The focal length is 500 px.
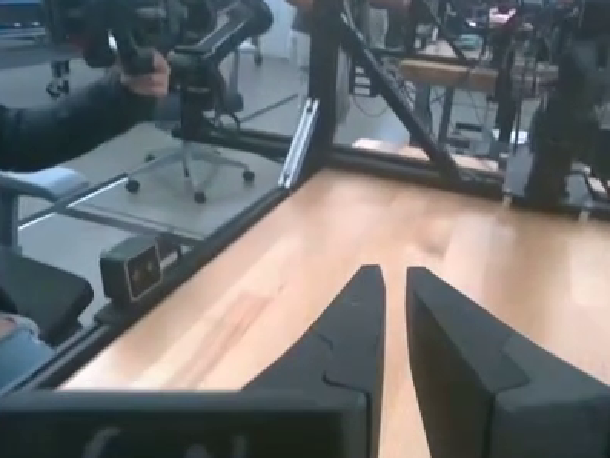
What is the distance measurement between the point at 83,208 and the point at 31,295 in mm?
1783

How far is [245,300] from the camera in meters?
0.478

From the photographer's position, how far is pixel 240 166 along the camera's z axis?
309.5 cm

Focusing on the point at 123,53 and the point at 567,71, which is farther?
the point at 123,53

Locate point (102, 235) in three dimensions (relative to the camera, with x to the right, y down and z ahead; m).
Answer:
(-0.873, 0.028, 2.259)

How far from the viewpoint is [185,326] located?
44.1 cm

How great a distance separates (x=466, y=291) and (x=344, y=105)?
0.400 m

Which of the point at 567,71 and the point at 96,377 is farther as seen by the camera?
the point at 567,71

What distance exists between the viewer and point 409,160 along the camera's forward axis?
80.0 centimetres

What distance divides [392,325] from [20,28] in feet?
14.107

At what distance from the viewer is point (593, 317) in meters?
0.470

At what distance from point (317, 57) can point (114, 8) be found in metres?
0.284

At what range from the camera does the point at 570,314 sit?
47.4cm

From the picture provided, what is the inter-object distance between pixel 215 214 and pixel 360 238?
1965 mm

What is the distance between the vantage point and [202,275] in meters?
0.515

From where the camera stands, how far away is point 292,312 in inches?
18.23

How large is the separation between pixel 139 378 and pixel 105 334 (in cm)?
5.8

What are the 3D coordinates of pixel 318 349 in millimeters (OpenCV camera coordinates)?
(2, 17, 70)

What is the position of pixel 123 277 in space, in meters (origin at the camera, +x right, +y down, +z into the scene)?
(-0.149, 0.040, 0.432)

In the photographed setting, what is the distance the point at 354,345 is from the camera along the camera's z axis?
7.2cm

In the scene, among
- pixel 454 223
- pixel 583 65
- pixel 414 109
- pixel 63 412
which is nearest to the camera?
pixel 63 412

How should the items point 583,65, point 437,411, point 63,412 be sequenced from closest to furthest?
point 63,412 → point 437,411 → point 583,65

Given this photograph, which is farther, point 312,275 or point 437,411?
point 312,275
